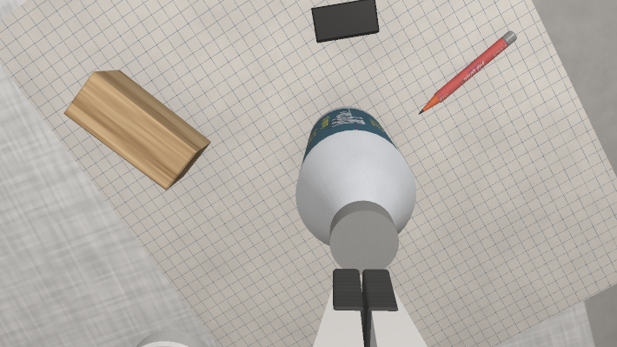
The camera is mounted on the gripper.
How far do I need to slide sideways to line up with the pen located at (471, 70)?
110 millimetres to the right.
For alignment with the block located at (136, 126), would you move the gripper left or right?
Left.
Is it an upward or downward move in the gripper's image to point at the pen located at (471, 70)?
Up.
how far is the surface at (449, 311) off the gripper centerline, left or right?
108 millimetres to the right.
